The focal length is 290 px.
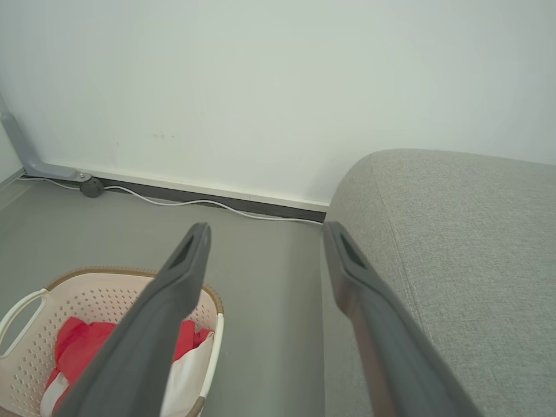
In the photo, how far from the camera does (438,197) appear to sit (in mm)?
337

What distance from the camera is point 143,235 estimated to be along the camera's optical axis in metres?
0.640

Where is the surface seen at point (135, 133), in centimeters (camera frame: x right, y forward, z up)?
(-33.1, 64.2, 17.5)

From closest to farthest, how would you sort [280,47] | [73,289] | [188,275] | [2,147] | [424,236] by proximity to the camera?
1. [188,275]
2. [424,236]
3. [73,289]
4. [280,47]
5. [2,147]

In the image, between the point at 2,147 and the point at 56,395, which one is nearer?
the point at 56,395

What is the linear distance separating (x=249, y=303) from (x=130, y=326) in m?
0.503

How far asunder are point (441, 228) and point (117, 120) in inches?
26.00

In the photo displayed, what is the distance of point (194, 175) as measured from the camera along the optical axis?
2.303 ft

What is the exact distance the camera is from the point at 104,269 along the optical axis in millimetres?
410

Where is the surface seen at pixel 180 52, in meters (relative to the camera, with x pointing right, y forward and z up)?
(-0.184, 0.526, 0.295)

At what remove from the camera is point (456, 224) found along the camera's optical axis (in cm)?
29.7

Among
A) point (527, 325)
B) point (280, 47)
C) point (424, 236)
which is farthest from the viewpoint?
point (280, 47)

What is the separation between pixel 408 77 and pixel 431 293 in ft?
1.384

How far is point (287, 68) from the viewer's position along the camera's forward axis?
52.9 cm

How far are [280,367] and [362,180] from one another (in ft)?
1.048

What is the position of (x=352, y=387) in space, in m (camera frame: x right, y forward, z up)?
(0.069, 0.270, -0.166)

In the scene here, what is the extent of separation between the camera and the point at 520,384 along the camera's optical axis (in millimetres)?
183

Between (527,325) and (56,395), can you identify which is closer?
(527,325)

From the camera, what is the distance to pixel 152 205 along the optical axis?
71.5 centimetres

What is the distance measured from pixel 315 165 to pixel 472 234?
40.2cm

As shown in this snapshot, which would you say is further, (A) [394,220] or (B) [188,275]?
(A) [394,220]

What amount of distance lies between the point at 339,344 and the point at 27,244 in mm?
672

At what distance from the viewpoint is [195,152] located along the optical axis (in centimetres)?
66.1
